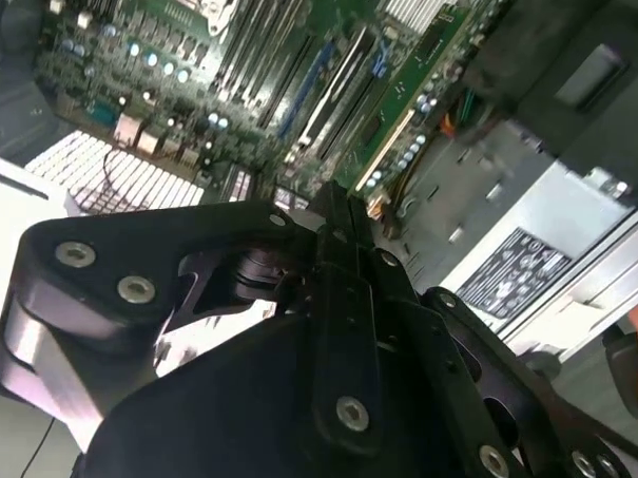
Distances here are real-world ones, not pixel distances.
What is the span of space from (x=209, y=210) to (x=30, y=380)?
0.051 m

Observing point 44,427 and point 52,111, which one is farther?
point 44,427

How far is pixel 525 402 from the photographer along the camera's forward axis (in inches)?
3.87

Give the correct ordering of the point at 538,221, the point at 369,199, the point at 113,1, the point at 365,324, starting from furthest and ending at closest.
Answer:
1. the point at 369,199
2. the point at 113,1
3. the point at 538,221
4. the point at 365,324

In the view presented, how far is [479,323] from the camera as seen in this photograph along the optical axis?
0.120 metres

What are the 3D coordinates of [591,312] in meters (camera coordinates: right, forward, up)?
(0.338, 0.522, -0.092)

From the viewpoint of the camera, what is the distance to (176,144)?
0.364 meters

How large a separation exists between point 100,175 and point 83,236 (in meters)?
0.257

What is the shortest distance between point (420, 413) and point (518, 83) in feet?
0.798

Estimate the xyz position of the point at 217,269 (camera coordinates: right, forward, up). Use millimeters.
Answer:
(-26, 109, -8)

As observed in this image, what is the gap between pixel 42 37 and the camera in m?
0.321

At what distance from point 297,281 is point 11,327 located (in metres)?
0.067

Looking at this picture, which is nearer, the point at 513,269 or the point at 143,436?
the point at 143,436

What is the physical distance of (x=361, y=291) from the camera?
9.9cm

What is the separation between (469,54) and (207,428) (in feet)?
1.158

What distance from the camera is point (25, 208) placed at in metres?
0.257

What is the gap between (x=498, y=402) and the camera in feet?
0.343

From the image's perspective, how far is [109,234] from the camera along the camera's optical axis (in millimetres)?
81

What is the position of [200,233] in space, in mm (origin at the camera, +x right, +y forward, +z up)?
(-27, 95, 1)

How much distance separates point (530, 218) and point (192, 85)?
0.280m

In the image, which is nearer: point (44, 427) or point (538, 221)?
point (538, 221)

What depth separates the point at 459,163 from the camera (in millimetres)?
330

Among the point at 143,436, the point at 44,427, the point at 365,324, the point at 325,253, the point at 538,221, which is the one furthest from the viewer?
the point at 44,427
